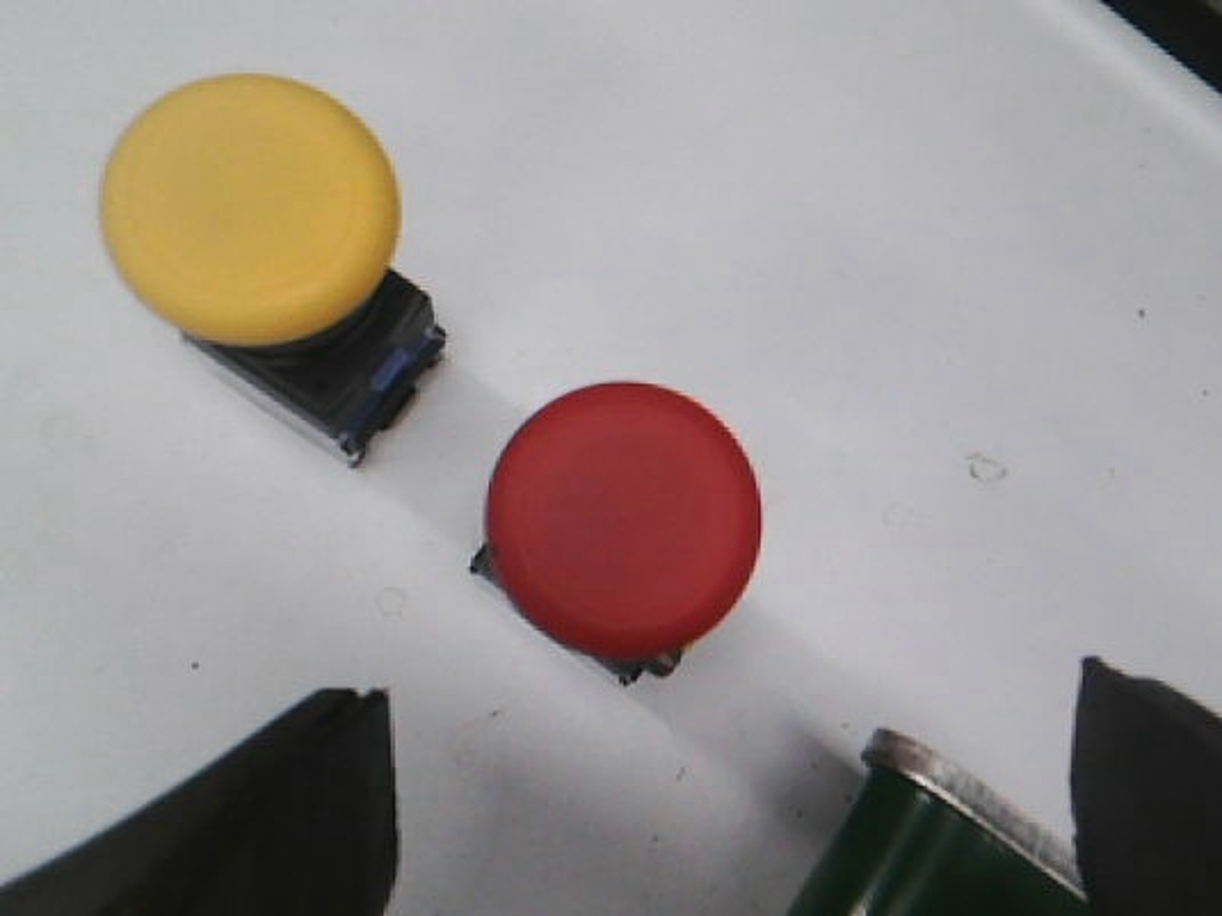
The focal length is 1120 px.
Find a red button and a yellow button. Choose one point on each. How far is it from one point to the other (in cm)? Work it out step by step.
Red button: at (622, 496), depth: about 15.4 cm
Yellow button: at (252, 204), depth: about 15.2 cm
Gap in the image plane: about 6.3 cm
Depth gap = 15.4 - 15.2 = 0.2 cm
Straight-line distance = sqrt(gap in the image plane^2 + depth gap^2) = sqrt(6.3^2 + 0.2^2) = 6.3 cm
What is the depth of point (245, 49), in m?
0.234
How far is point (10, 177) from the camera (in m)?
0.220
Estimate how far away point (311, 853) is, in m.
0.093
